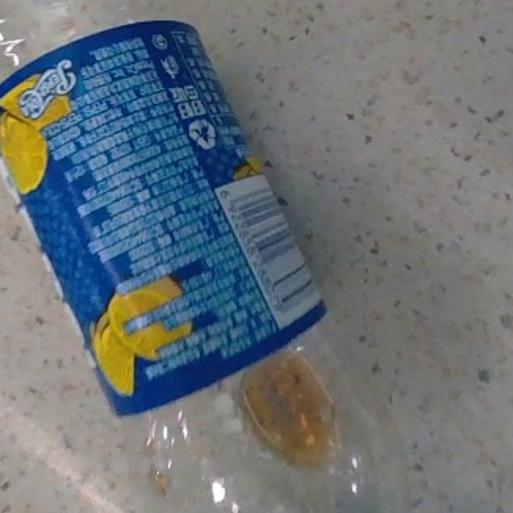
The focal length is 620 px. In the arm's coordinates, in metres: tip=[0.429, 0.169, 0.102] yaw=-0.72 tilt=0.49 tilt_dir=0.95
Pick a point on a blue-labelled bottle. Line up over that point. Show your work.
Blue-labelled bottle: at (151, 214)
Going straight down, the gripper lands at: (311, 330)
Gap right in the image ≈ -0.030 m
Gap up in the image ≈ 0.035 m
Image right, in the arm's axes = (cos(yaw), sin(yaw)) = (cos(-0.72), sin(-0.72)) = (0.752, -0.659)
Image up, in the arm's axes = (-sin(yaw), cos(yaw)) = (0.659, 0.752)
Move = gap right × image right + gap up × image up = -0.030 × (0.752, -0.659) + 0.035 × (0.659, 0.752) = (0.001, 0.046) m
Goal = tip + move = (0.429, 0.169) + (0.001, 0.046) = (0.430, 0.215) m
Distance to move = √(0.001² + 0.046²) = 0.046 m
Already lined up (within 0.02 m)? 0.046 ≥ 0.02, so no
